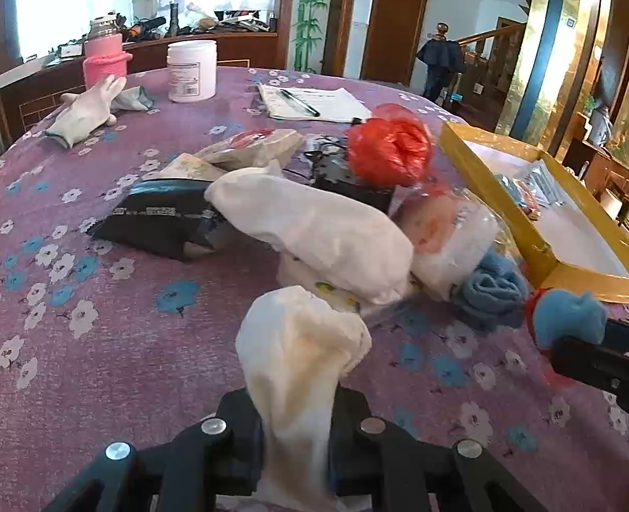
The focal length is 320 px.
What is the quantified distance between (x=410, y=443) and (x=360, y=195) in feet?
0.506

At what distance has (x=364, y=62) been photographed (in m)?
4.192

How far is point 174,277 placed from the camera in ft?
0.615

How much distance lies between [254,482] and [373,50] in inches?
206.41

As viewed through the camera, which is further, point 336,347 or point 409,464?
point 336,347

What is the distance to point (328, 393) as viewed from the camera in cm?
8.8

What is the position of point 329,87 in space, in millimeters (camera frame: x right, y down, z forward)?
(37, -355, 598)

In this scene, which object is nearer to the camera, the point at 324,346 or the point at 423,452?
the point at 423,452

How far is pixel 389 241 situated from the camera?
0.150 metres

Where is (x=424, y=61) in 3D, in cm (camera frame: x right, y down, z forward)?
(112.3, -195.6, 259.6)

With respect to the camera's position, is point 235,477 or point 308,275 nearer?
point 235,477

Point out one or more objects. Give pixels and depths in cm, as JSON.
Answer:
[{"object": "stained white cloth", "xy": [299, 342], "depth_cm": 9.8}, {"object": "purple flowered tablecloth", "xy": [37, 347], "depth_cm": 12.9}]

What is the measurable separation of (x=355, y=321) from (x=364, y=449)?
0.049 meters

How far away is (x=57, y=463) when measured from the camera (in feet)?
0.288

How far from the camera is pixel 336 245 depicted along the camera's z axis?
0.472ft

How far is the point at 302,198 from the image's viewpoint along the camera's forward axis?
0.508ft

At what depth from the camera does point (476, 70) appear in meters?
2.882

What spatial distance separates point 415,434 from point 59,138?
19.78 inches
